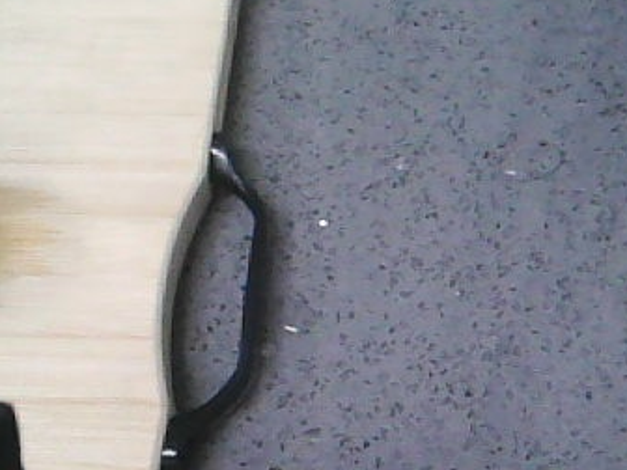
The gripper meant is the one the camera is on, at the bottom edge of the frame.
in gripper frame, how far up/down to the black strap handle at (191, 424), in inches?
2.9in down
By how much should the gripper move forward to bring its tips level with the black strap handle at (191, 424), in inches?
Roughly 4.7in
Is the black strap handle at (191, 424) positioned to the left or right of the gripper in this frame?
Left
